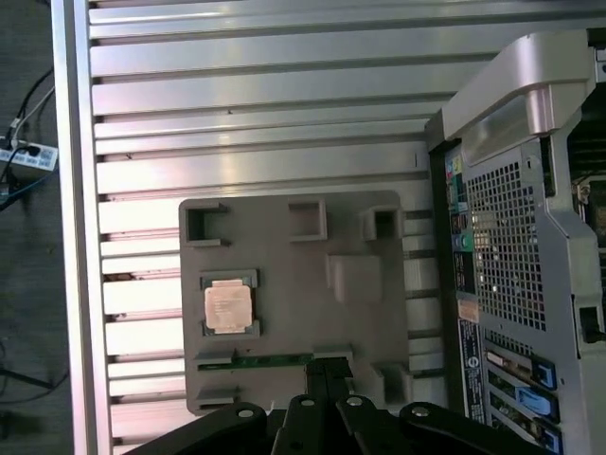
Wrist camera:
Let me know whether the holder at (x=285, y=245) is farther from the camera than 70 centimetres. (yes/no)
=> No.
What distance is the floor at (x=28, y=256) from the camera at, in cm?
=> 117.2
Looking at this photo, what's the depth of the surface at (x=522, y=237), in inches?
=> 9.8
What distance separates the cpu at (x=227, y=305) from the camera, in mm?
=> 348
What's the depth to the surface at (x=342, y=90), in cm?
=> 38.0
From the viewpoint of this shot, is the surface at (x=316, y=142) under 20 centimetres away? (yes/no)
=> No.
